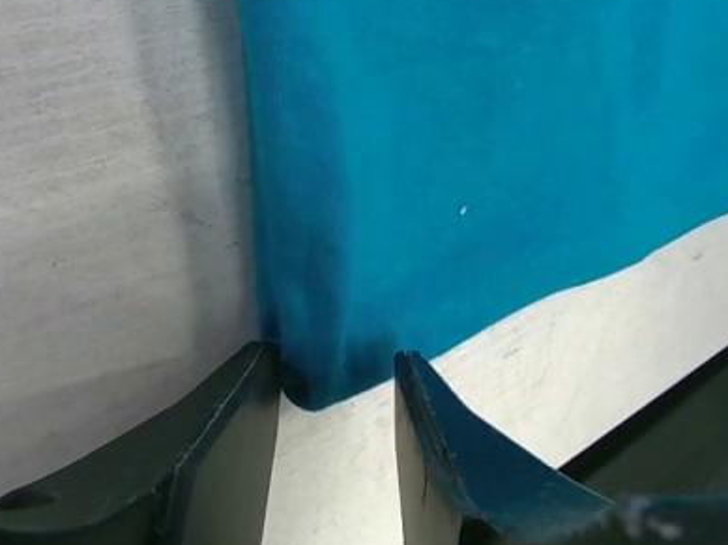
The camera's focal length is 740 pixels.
How far do I shift left or right to line up with the cloth near (538,42)?
=> 4.5 centimeters to the right
Along the direction of approach, how far does the cloth near (538,42) lie ahead of the tips?
=> 6.5 centimeters
